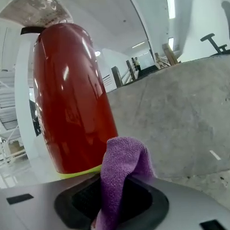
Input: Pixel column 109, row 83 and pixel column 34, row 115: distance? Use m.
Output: about 6.081 m
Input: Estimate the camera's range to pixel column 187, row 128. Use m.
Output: about 0.164 m
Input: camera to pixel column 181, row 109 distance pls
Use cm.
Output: about 16.9 cm
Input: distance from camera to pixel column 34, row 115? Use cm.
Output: about 133.7 cm
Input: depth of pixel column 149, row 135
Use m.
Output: about 0.212 m
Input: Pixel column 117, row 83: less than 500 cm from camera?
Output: yes
